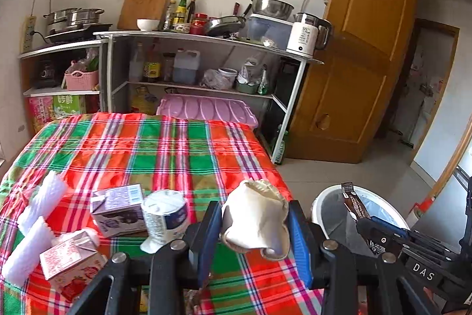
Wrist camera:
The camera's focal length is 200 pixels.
<question>The crumpled white carton less wide than 6.2 cm? Return a boolean.</question>
<answer>True</answer>
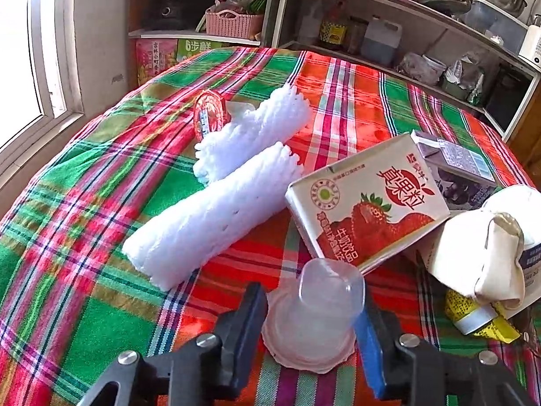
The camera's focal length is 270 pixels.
<question>The strawberry milk carton less wide than 3.8 cm? Return a boolean.</question>
<answer>False</answer>
